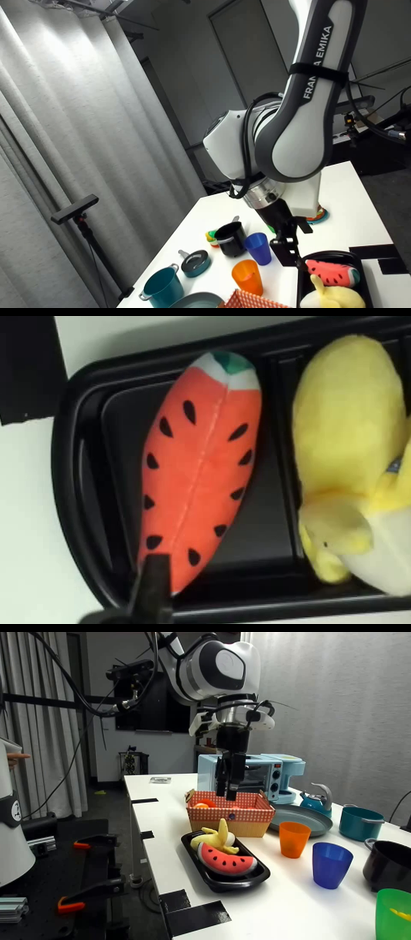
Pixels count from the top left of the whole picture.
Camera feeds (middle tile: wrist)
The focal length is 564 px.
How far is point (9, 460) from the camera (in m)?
0.357
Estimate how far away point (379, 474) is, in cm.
25.4
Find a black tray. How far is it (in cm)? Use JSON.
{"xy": [258, 530], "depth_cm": 33.0}
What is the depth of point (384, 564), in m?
0.266
